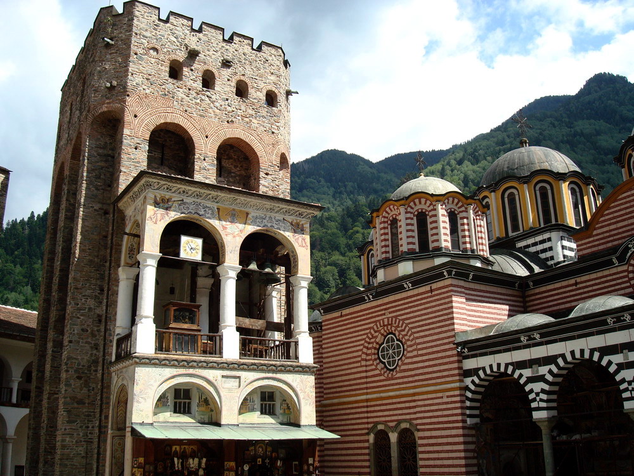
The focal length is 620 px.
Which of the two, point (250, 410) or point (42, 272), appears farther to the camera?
point (42, 272)

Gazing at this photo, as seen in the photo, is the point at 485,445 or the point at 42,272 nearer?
the point at 485,445

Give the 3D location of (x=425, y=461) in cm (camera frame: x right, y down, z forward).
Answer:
(280, 577, 1603)

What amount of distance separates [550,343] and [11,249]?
52594 millimetres

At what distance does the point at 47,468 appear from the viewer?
1612cm

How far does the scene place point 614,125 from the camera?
74.2 metres

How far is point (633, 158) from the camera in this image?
20391 millimetres

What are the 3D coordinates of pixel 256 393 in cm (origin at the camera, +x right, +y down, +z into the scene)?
(-148, 381, 1516)

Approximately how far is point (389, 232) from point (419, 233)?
108cm

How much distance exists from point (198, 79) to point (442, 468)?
12.7 meters

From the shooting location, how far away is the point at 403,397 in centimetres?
1722

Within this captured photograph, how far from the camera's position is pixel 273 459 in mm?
15188

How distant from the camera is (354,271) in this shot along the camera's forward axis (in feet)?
185

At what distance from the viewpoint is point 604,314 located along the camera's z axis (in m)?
12.9

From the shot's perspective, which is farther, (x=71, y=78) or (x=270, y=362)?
(x=71, y=78)

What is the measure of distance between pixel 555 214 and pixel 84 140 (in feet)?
52.9

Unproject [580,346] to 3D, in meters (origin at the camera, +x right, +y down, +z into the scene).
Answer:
(5.66, 2.32, 13.31)

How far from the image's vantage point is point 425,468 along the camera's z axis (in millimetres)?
15953

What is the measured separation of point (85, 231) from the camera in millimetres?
16719

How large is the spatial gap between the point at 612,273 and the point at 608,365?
398 centimetres

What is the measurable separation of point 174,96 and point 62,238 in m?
5.28
